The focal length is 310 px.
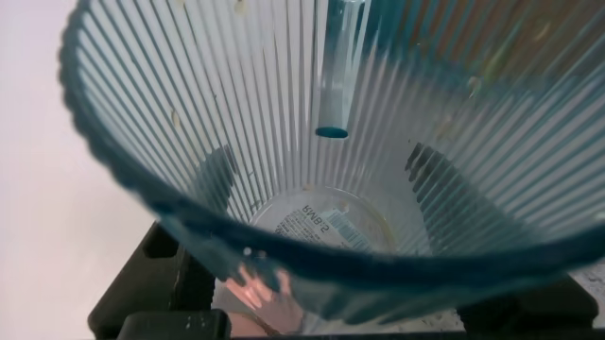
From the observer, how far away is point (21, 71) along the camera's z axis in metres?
0.31

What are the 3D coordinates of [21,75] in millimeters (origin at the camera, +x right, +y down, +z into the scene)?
(-282, -96, 310)

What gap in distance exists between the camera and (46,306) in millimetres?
289

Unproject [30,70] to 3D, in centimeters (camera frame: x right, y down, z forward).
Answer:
(-27.4, -10.2, 31.1)

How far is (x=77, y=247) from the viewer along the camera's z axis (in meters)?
0.29

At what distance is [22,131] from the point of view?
296 mm

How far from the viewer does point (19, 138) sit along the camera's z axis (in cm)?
29.4

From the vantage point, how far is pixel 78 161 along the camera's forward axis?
11.68 inches

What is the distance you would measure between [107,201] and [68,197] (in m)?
0.03

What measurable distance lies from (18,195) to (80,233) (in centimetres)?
6.7

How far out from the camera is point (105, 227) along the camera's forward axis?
30.0 cm

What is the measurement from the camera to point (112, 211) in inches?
11.98

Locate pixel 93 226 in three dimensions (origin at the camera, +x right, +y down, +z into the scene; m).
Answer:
(-0.200, 0.056, 0.298)

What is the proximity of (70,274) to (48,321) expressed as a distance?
0.155 ft

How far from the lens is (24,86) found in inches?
12.08
